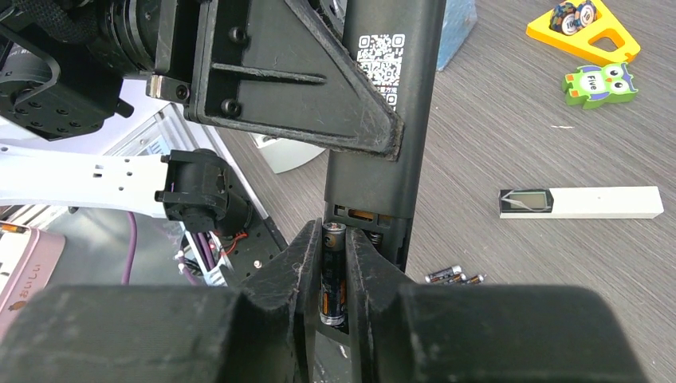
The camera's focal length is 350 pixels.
**If a plan requires the white bar at 580,203 to be right of the gripper in the camera view, is that requirement met?
[A] no
[B] yes**
B

**Would telling the robot to swing its gripper leftward in the camera frame send it toward it or away from it, with respect to the white bar at 580,203?
[A] away from it
[B] toward it**
A

